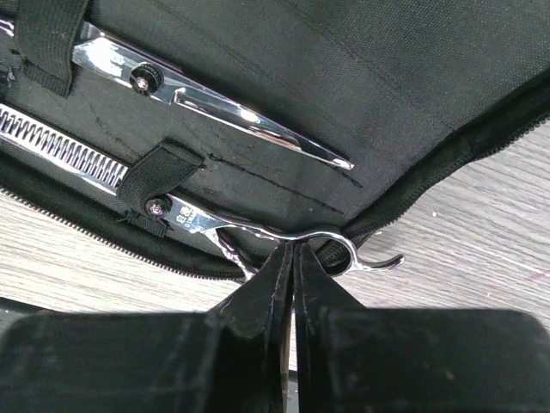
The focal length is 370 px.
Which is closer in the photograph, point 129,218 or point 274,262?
point 274,262

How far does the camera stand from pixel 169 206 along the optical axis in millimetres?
141

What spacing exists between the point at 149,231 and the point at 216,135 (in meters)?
0.051

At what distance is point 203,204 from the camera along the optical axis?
14.5cm

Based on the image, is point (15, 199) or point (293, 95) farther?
point (15, 199)

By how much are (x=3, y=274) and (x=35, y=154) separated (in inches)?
3.32

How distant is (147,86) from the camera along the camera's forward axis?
0.118 meters

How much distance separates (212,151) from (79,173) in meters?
0.049

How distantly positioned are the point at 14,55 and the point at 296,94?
0.088 metres

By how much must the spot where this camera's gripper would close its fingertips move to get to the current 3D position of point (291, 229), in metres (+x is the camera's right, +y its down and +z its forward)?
(0.001, -0.008, 0.000)

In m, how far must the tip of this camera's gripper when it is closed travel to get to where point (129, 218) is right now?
0.065

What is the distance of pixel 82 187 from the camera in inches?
5.73

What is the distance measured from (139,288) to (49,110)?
0.091 metres

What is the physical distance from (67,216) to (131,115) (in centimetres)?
5.1

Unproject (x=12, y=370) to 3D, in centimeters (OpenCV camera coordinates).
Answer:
(-2.2, 1.4, 3.2)

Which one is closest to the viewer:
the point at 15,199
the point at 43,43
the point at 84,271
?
the point at 43,43

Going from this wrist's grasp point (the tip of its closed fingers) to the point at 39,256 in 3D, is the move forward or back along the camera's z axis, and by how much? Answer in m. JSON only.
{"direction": "forward", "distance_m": 0.026}

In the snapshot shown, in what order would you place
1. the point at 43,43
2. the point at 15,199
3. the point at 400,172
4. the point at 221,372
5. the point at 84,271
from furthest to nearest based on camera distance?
the point at 84,271 > the point at 15,199 > the point at 400,172 > the point at 43,43 > the point at 221,372

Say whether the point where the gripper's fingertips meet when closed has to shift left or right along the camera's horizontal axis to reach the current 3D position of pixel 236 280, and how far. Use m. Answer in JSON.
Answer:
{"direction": "left", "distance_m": 0.023}

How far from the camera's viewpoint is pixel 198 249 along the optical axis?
0.518 ft

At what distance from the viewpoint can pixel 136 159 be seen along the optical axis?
0.449 feet

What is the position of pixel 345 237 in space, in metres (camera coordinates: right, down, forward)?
(0.028, 0.012, 0.147)

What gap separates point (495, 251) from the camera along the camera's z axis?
0.515 ft

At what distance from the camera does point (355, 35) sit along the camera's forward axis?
0.361 ft

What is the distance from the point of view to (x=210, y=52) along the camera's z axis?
0.116 m

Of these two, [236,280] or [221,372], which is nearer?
[221,372]

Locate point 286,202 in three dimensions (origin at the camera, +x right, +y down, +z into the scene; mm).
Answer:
(5, -1, 143)
